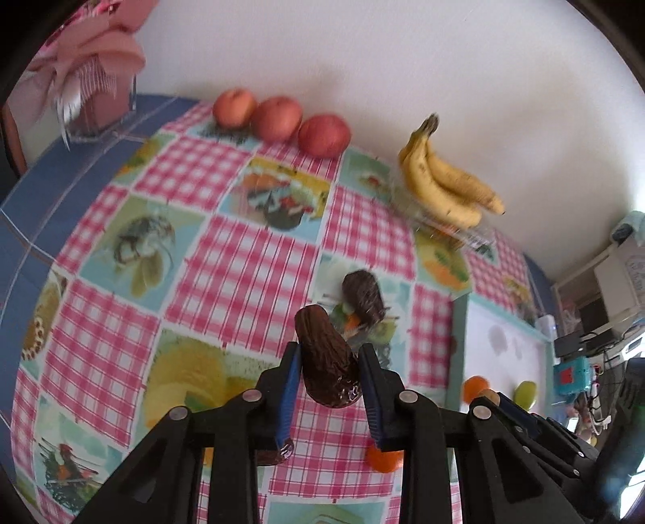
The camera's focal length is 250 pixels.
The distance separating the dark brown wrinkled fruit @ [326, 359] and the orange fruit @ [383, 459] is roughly 0.133 meters.
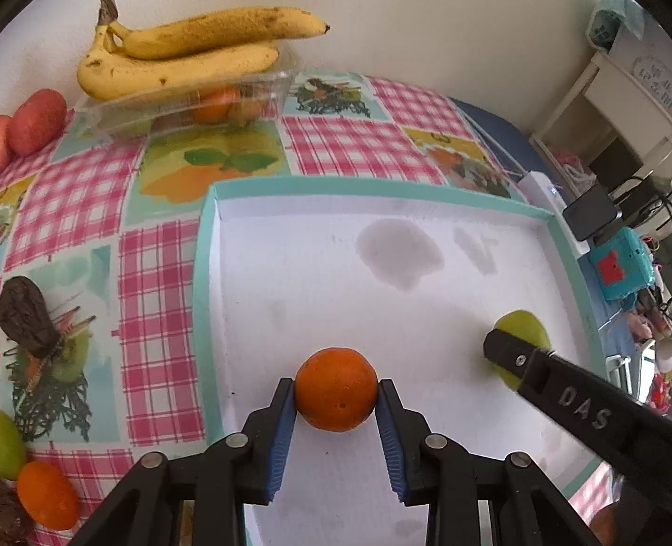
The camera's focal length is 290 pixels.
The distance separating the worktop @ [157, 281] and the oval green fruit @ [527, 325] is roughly 0.211 meters.
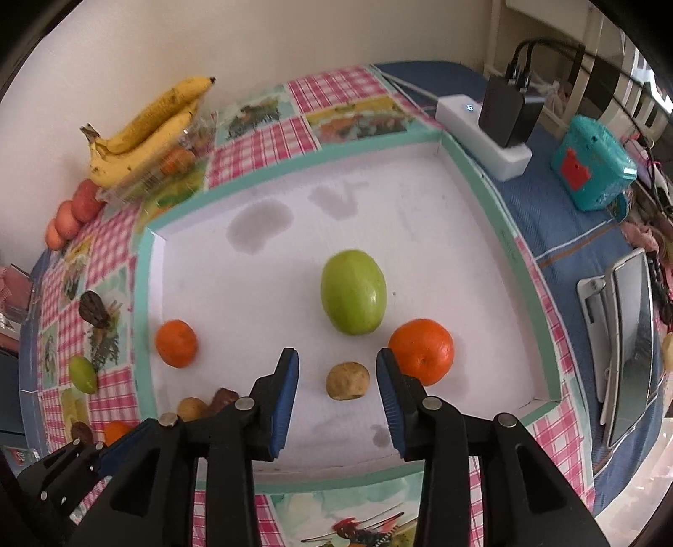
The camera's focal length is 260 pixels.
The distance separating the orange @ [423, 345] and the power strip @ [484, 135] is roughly 0.209 meters.
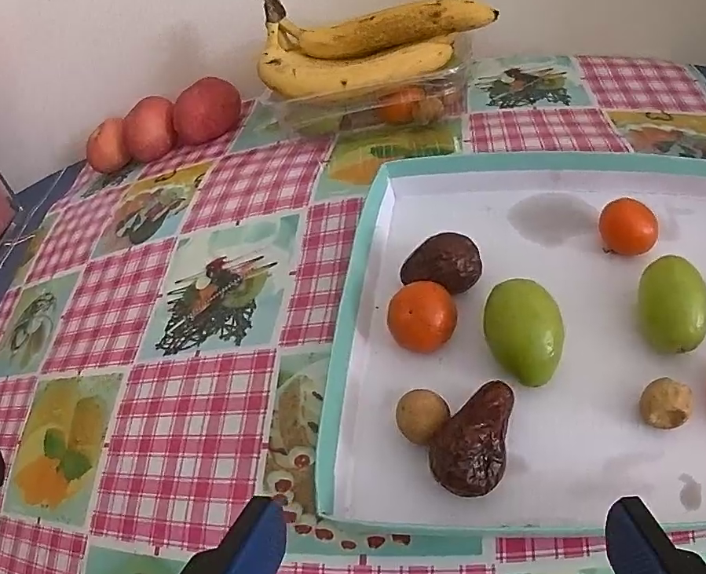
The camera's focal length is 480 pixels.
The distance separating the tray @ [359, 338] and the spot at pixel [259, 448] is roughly 0.081 meters.
